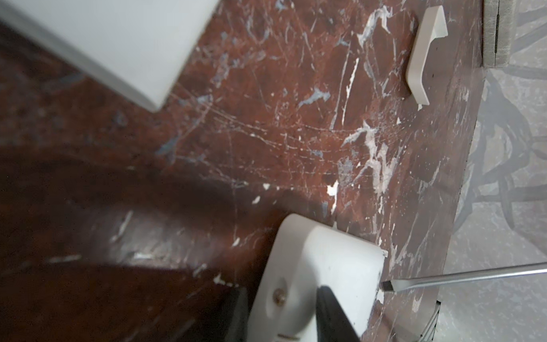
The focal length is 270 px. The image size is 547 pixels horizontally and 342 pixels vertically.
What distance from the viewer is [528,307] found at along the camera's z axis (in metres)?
0.510

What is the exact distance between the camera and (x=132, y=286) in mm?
70

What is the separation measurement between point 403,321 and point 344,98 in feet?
1.061

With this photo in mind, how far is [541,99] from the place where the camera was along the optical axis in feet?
1.630

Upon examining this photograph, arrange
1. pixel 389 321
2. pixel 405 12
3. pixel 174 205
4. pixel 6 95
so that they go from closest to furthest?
pixel 6 95, pixel 174 205, pixel 405 12, pixel 389 321

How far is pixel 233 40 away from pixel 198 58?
1.3cm

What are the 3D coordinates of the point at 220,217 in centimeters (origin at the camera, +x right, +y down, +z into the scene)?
(-1.6, 1.3, 8.6)

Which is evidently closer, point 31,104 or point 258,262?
point 31,104

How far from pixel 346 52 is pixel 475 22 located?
1.117 feet

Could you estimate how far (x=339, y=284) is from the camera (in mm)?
115

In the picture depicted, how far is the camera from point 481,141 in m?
0.556

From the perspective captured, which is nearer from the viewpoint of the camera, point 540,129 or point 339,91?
point 339,91

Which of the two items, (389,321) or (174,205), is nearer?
(174,205)

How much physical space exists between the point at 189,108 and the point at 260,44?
0.031m

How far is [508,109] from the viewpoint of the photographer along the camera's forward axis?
527mm

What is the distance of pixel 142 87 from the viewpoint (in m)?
0.045

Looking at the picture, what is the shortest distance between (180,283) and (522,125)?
68.8 centimetres

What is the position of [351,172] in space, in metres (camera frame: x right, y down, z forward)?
(0.043, 0.000, 0.146)

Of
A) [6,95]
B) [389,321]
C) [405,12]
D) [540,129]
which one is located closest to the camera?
[6,95]

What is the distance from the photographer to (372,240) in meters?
0.195

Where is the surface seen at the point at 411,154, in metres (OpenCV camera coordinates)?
(0.119, -0.014, 0.226)

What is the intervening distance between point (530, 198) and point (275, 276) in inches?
25.25

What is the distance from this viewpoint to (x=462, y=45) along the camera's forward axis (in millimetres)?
295
